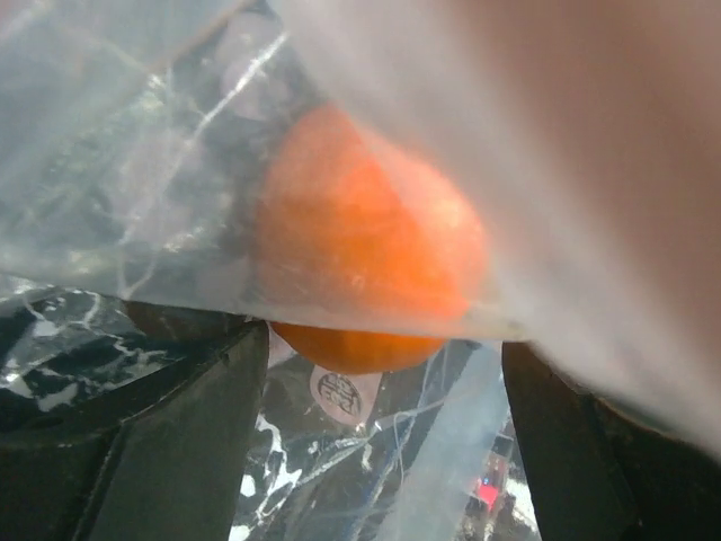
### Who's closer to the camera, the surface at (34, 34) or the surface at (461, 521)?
surface at (34, 34)

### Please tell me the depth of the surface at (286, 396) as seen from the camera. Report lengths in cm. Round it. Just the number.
19

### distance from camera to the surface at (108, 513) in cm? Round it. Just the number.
7

